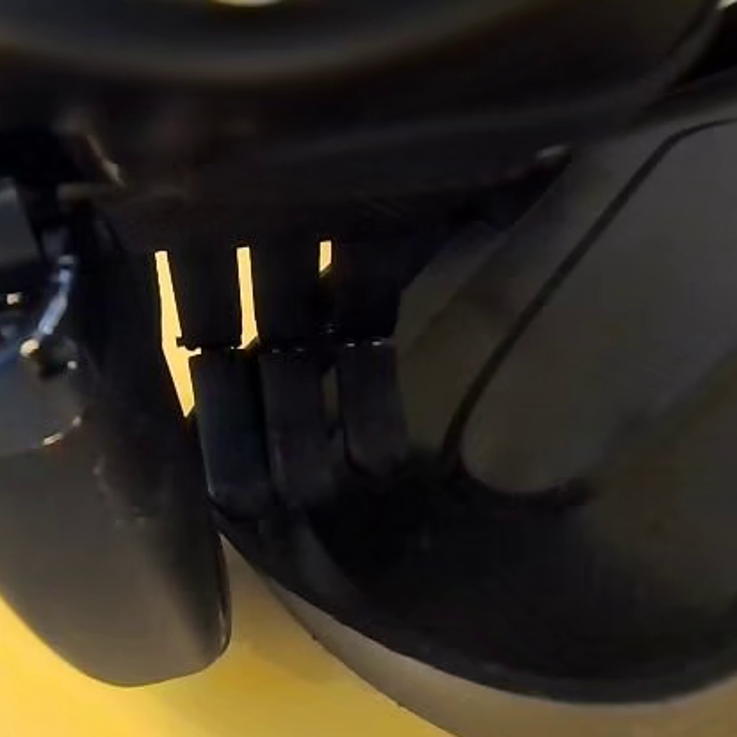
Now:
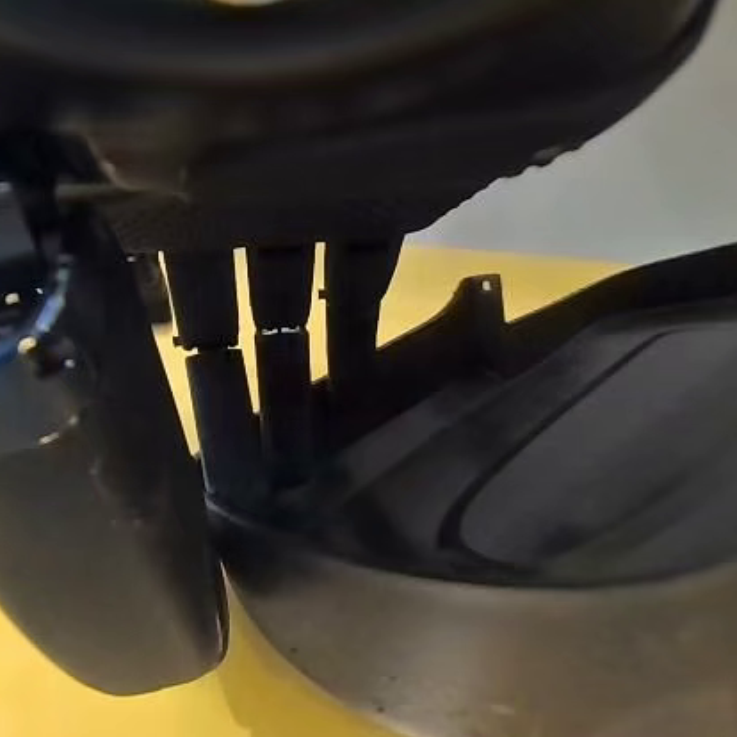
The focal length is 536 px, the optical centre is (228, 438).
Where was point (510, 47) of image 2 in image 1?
on the gripper
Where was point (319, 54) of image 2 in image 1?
on the gripper
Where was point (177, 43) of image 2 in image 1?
on the gripper
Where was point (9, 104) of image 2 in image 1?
on the gripper
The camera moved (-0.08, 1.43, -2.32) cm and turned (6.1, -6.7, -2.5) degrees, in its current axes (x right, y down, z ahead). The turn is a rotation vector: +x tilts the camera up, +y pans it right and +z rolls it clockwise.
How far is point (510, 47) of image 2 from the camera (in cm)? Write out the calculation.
Match in image 1: it moves with the camera, so can't triangulate
Depth by eye ≈ 4.4 cm
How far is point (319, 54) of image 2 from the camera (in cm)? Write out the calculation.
Match in image 1: it moves with the camera, so can't triangulate
Depth by eye ≈ 4.5 cm
